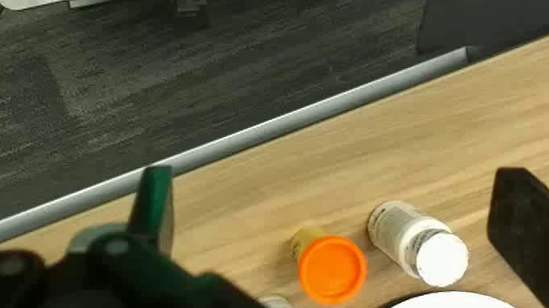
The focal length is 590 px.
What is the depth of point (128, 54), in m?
1.544
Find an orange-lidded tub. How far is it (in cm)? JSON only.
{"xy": [332, 269], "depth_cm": 44.7}
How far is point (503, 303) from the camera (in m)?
0.502
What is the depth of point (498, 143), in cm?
51.2
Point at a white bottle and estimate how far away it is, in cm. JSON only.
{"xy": [417, 244], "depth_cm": 43.0}
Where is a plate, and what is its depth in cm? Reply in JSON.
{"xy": [466, 305], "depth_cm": 49.6}
